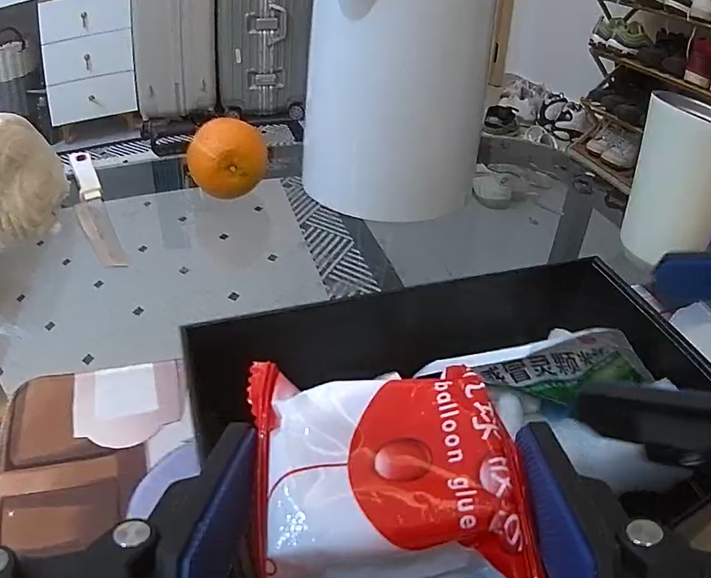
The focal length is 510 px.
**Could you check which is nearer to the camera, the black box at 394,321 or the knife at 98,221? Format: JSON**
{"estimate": "black box"}

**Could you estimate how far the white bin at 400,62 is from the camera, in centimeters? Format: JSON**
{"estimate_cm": 31.8}

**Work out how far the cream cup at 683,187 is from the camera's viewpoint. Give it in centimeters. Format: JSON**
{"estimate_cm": 29.3}

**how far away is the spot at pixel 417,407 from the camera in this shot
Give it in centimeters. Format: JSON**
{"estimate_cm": 11.0}

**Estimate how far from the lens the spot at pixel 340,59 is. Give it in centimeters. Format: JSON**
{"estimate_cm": 32.9}

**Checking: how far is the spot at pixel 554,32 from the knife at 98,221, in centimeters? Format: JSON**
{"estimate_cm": 230.6}

